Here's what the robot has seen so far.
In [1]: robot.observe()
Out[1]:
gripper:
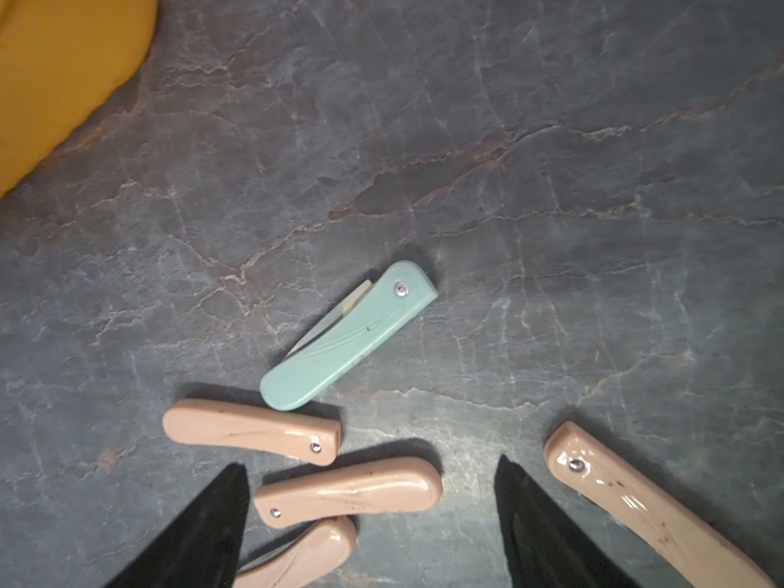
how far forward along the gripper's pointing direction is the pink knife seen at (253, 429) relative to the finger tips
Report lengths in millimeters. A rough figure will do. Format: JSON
{"result_mm": 59}

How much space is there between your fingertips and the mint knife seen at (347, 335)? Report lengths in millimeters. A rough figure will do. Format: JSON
{"result_mm": 66}

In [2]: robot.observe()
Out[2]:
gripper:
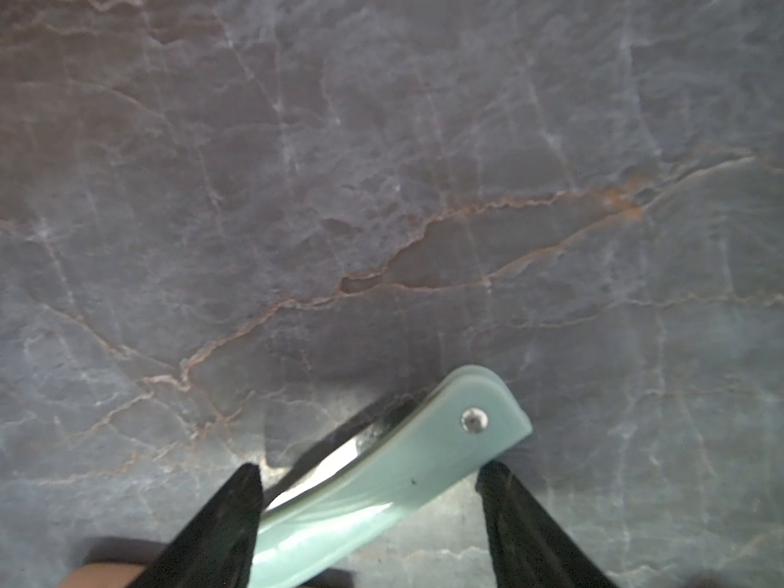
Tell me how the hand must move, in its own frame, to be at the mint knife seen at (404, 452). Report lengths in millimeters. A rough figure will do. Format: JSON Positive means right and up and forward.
{"right_mm": 9, "up_mm": 14, "forward_mm": -1}

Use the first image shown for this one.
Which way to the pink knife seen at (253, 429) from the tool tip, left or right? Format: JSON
{"result": "left"}

